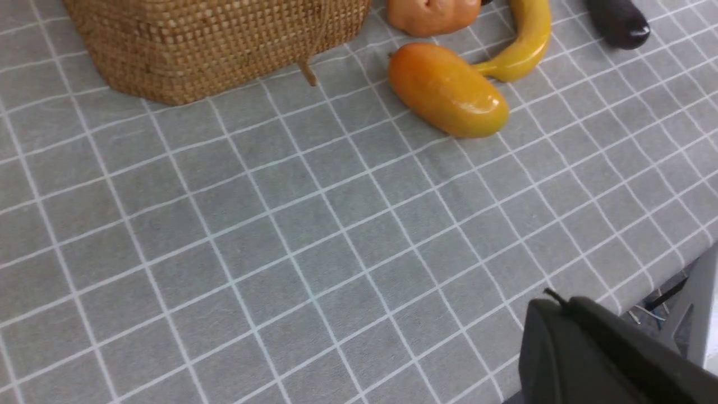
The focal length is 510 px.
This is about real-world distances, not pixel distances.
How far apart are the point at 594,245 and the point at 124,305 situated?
0.398 metres

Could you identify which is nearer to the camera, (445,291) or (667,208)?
(445,291)

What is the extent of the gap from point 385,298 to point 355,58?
0.773ft

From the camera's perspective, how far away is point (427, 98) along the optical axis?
17.65 inches

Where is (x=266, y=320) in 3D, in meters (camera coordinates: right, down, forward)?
(-0.069, 0.081, 0.369)

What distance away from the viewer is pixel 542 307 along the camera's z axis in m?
0.107

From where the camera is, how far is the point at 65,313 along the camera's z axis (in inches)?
13.36

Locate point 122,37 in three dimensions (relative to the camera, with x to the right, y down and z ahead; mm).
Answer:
(-168, -120, 358)

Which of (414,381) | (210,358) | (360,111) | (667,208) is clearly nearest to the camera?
(210,358)

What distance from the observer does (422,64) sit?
0.447 meters

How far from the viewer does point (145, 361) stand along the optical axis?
33.9cm

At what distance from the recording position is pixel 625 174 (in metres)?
0.518

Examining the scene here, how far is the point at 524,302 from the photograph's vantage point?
1.401ft

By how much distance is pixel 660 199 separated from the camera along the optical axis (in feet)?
1.691

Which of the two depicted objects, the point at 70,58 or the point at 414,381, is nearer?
the point at 414,381

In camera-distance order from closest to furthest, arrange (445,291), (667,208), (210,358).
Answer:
(210,358)
(445,291)
(667,208)

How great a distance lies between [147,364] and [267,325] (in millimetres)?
82

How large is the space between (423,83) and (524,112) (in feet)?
0.443

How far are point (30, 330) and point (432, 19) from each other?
16.58 inches

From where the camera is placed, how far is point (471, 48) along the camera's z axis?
53.7cm

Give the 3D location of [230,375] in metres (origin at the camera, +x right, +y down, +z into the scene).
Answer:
(-0.090, 0.115, 0.348)

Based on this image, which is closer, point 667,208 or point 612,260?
point 612,260

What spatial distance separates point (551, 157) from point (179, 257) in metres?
0.357
